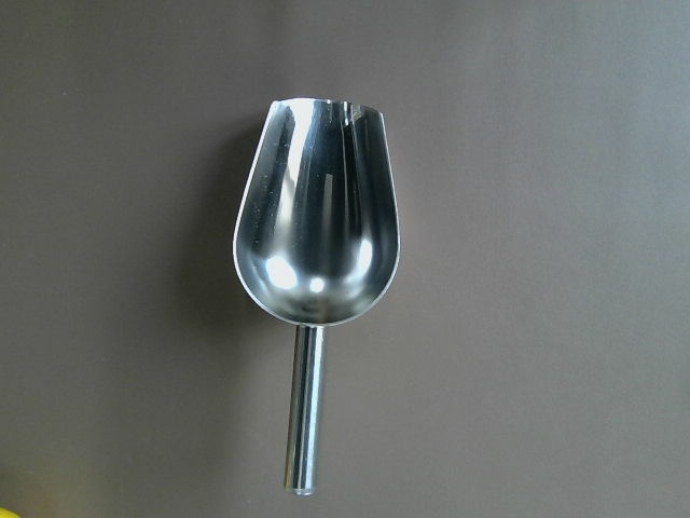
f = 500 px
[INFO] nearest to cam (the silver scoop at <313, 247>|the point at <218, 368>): silver scoop at <313, 247>
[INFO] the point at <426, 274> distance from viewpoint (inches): 13.1
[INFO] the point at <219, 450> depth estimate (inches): 13.2
